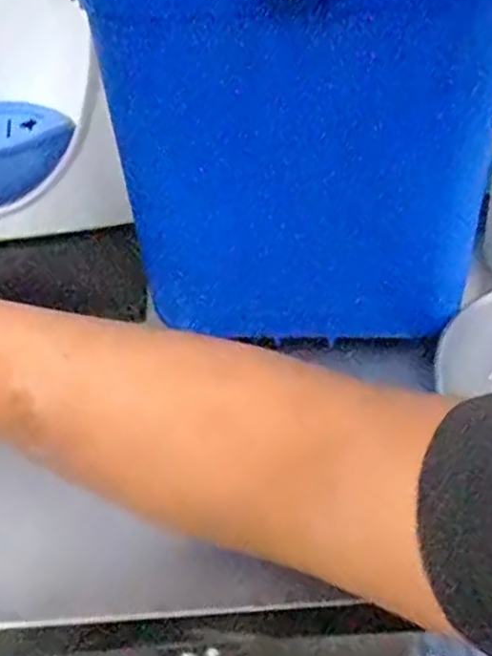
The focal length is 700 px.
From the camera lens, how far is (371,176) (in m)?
0.43

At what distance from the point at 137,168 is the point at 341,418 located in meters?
0.22

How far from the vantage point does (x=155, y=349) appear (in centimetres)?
29.0

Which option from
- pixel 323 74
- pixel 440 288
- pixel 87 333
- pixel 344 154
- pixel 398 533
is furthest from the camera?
pixel 440 288

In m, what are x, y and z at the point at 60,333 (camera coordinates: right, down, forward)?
(-0.078, 0.002, 0.294)

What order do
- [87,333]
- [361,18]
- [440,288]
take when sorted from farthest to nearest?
[440,288] > [361,18] > [87,333]

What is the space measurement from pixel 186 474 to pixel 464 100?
0.26m

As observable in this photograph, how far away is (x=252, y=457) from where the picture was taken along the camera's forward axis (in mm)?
278

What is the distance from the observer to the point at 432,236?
0.45 meters

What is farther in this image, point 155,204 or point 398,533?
point 155,204

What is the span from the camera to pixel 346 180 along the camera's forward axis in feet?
1.44

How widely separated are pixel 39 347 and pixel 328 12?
8.69 inches

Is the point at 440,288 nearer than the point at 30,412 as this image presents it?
No

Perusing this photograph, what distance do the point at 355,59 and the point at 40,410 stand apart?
246 mm

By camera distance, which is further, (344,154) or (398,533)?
(344,154)

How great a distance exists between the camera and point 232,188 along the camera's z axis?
44.2 centimetres

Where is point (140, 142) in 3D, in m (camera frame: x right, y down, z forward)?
(-0.062, -0.108, 0.405)

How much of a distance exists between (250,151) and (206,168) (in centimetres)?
2.9

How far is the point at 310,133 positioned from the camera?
0.42 m

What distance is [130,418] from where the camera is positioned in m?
0.28

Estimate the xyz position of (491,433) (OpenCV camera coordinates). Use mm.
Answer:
(84, 36, 239)

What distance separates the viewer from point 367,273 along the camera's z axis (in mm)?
472

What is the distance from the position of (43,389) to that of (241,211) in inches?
8.31
